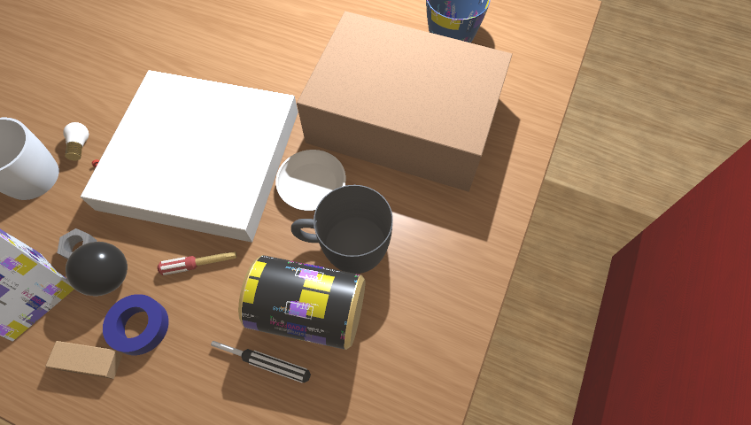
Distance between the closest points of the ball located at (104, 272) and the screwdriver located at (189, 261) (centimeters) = 3.0
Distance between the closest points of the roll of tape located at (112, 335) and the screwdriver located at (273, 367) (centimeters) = 5.2
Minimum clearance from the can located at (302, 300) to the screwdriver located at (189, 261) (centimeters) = 4.1
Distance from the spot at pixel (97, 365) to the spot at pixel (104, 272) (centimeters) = 9.1
